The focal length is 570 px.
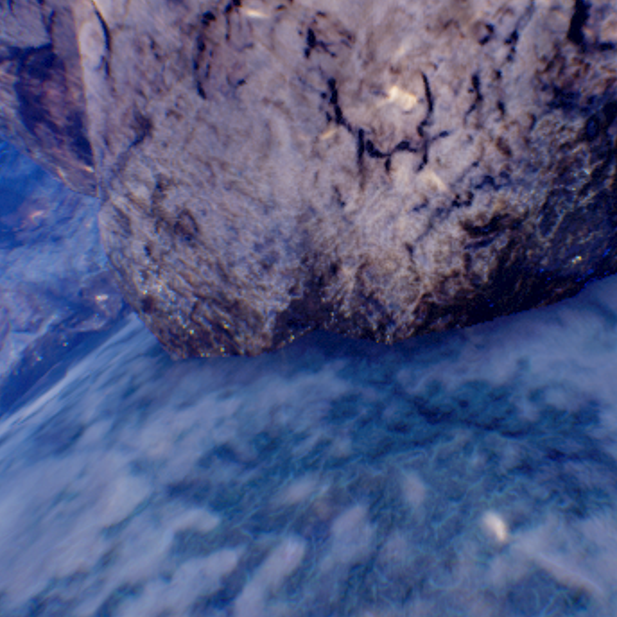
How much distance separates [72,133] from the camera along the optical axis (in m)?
4.09

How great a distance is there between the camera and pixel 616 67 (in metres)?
2.07

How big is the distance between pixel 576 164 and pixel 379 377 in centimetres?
134

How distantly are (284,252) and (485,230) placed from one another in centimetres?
100

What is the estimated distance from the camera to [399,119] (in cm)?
245

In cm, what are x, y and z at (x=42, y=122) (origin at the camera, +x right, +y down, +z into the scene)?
(-184, -133, 416)

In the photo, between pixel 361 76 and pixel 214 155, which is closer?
pixel 361 76

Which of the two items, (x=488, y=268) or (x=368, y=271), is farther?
(x=368, y=271)

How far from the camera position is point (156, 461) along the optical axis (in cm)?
293

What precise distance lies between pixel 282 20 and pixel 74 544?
96.2 inches

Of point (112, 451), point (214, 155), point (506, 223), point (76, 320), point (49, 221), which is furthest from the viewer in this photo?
point (49, 221)

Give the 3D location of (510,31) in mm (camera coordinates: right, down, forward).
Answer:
(829, -1139, 2116)

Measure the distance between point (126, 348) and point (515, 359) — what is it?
2861 mm

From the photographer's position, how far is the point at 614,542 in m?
2.07

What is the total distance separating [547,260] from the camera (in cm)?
257

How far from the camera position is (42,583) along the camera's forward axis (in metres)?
2.72

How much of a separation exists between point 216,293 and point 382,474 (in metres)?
1.29

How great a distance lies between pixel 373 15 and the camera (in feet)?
8.22

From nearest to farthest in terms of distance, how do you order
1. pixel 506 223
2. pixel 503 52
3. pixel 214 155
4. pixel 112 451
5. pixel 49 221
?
pixel 503 52 < pixel 506 223 < pixel 214 155 < pixel 112 451 < pixel 49 221

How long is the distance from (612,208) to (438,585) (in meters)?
1.66

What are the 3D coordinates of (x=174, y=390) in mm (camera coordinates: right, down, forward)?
(-665, 387, 3257)

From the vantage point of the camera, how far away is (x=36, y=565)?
280 cm

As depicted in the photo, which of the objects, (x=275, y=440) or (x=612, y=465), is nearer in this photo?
(x=612, y=465)
